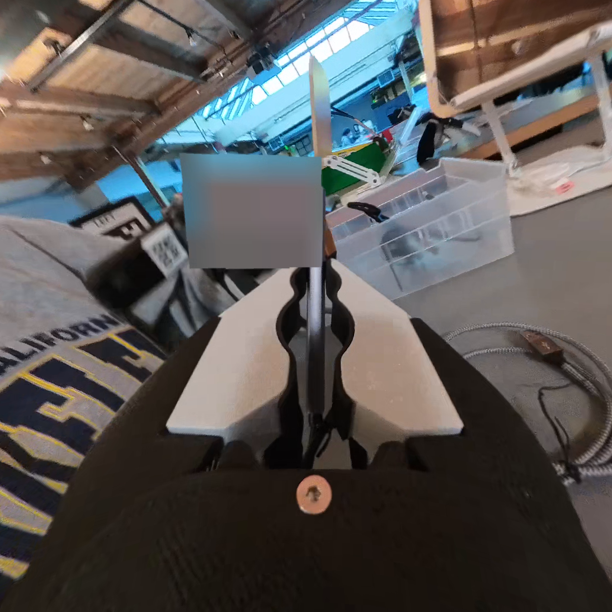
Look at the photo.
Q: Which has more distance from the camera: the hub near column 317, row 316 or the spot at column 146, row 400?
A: The hub near column 317, row 316
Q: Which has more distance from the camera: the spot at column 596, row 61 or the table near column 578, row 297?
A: The spot at column 596, row 61
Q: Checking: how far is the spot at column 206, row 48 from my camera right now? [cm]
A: 472.3 cm
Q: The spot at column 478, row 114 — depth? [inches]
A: 39.2 in
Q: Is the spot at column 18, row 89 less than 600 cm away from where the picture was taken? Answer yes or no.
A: Yes
